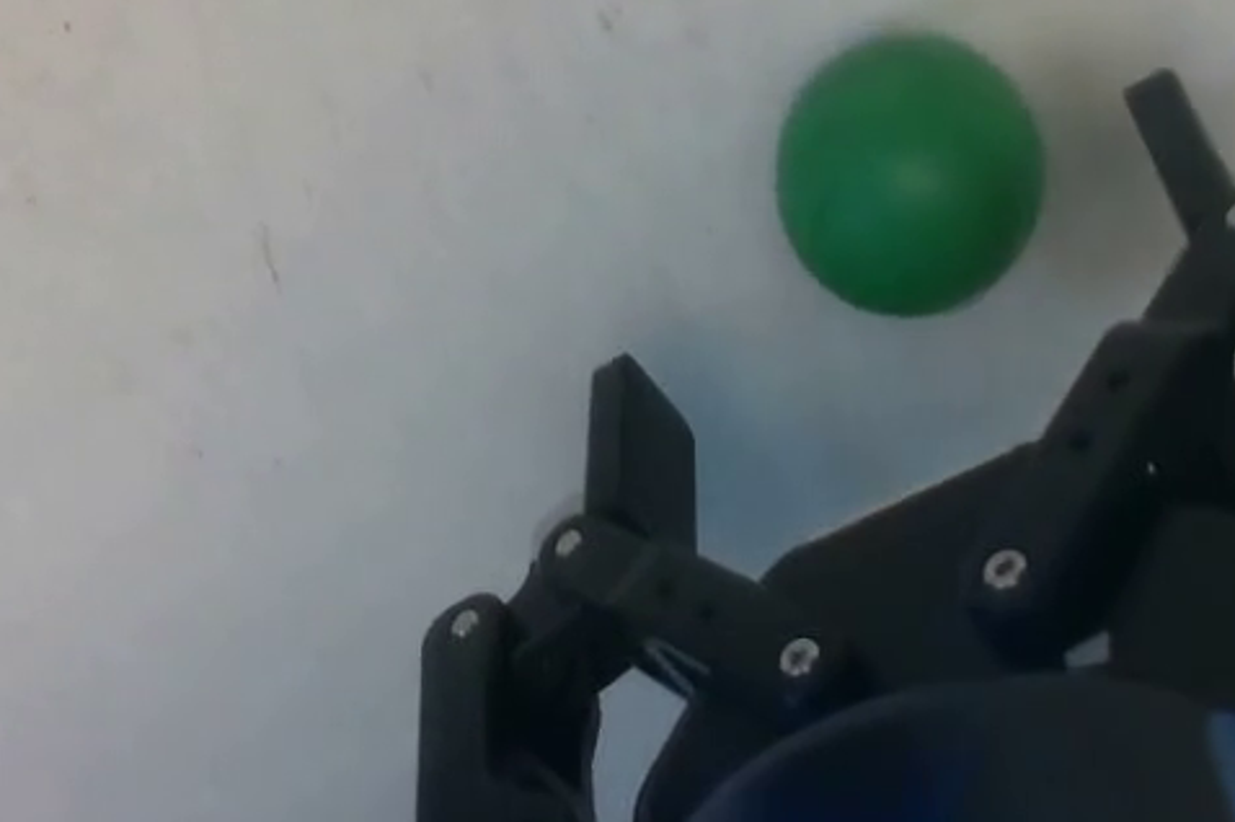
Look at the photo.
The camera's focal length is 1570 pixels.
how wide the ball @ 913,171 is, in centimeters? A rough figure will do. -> ~4 cm
